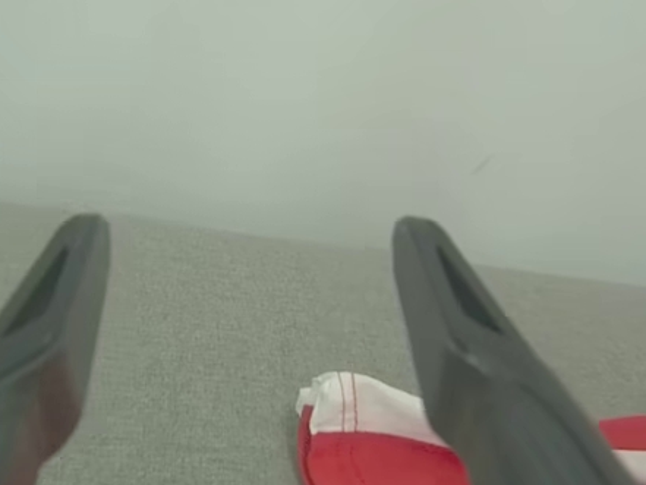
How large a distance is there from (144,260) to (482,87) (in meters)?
0.334

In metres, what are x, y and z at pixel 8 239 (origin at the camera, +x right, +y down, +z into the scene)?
(-0.171, -0.001, 0.372)

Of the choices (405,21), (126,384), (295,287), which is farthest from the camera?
(405,21)

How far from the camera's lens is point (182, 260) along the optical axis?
1.288 ft

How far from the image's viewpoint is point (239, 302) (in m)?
0.368

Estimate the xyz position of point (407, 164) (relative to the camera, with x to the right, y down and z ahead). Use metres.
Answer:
(0.070, -0.066, 0.614)

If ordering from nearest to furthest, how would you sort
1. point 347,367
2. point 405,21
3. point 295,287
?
1. point 347,367
2. point 295,287
3. point 405,21

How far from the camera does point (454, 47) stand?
22.31 inches

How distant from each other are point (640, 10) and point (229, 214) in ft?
1.199

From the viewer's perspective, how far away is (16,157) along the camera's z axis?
0.548m

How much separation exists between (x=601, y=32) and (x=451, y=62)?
120mm

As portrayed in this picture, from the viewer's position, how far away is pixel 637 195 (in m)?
0.671

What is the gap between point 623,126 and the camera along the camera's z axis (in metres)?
0.630

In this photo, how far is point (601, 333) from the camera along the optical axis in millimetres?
437

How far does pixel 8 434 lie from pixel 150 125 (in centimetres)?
50.5

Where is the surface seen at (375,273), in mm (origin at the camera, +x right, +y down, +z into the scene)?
(30, 18, 439)

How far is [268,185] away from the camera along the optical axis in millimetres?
602

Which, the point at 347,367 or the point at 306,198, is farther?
the point at 306,198

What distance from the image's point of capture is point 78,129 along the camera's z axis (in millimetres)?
546

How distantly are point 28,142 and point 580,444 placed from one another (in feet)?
1.786

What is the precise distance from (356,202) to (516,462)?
1.812ft

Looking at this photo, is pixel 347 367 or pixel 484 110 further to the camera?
pixel 484 110

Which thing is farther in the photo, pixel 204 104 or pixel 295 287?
pixel 204 104
